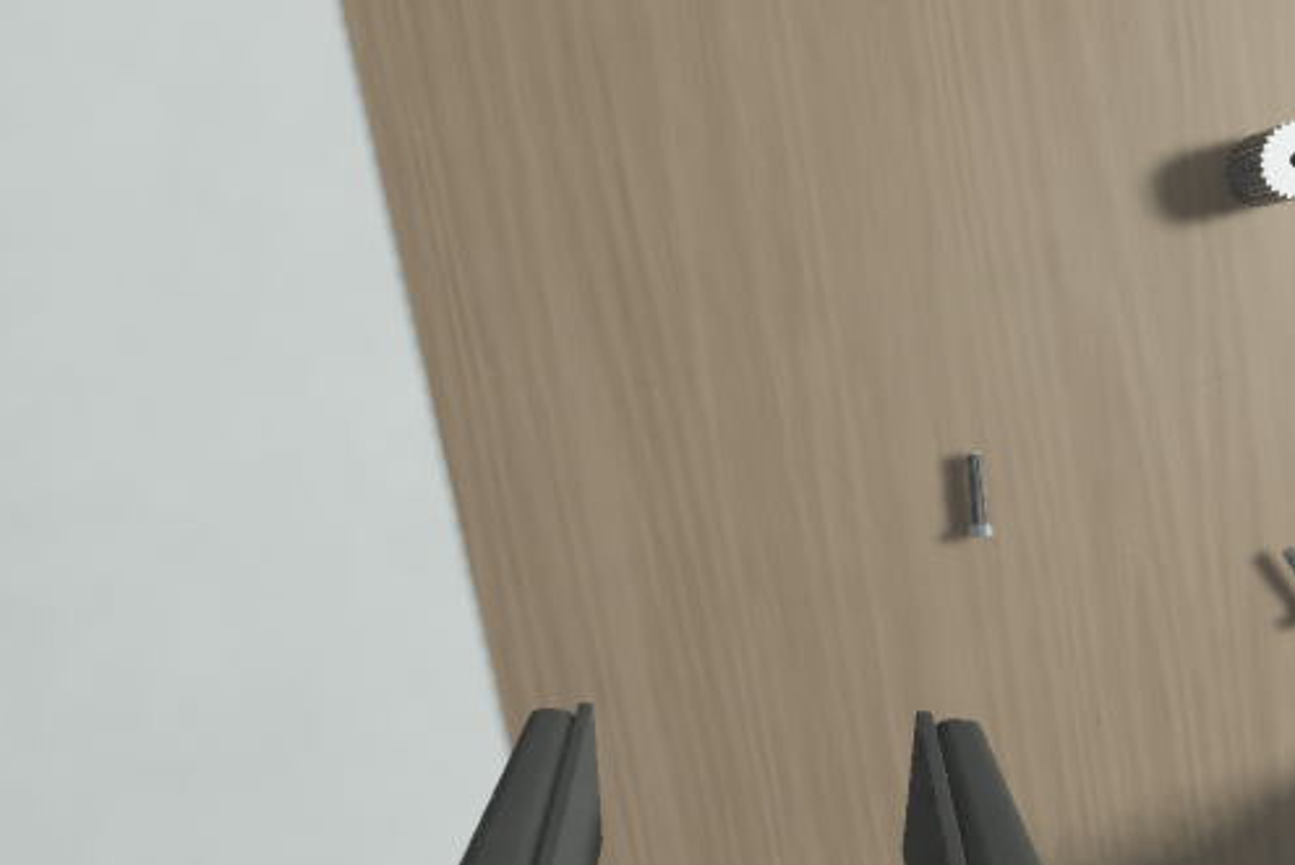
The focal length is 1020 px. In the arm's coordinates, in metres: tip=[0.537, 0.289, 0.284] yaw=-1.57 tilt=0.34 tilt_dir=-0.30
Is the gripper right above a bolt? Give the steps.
Bolt: at (977, 500)
Where the gripper would land: (677, 447)
Offset right in the picture ≈ 0.108 m
Offset up in the picture ≈ -0.019 m
Picture right, in the arm's axes = (cos(yaw), sin(yaw)) = (cos(-1.57), sin(-1.57)) = (0.001, -1.000)
Picture up, in the arm's axes = (-sin(yaw), cos(yaw)) = (1.000, 0.001)
Move = offset right × picture right + offset up × picture up = 0.108 × (0.001, -1.000) + (-0.019) × (1.000, 0.001) = (-0.019, -0.108) m
Target = tip + move = (0.537, 0.289) + (-0.019, -0.108) = (0.518, 0.181) m
Distance to move = √((-0.019)² + (-0.108)²) = 0.110 m
Lined up (within 0.02 m)? 0.110 ≥ 0.02, so no
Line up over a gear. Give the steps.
Gear: at (1278, 165)
Where the gripper would land: (677, 447)
Offset right in the picture ≈ 0.201 m
Offset up in the picture ≈ 0.097 m
Picture right, in the arm's axes = (cos(yaw), sin(yaw)) = (cos(-1.57), sin(-1.57)) = (0.001, -1.000)
Picture up, in the arm's axes = (-sin(yaw), cos(yaw)) = (1.000, 0.001)
Move = offset right × picture right + offset up × picture up = 0.201 × (0.001, -1.000) + 0.097 × (1.000, 0.001) = (0.097, -0.201) m
Target = tip + move = (0.537, 0.289) + (0.097, -0.201) = (0.634, 0.088) m
Distance to move = √(0.097² + (-0.201)²) = 0.223 m
Lined up before the move (within 0.02 m)? 0.223 ≥ 0.02, so no
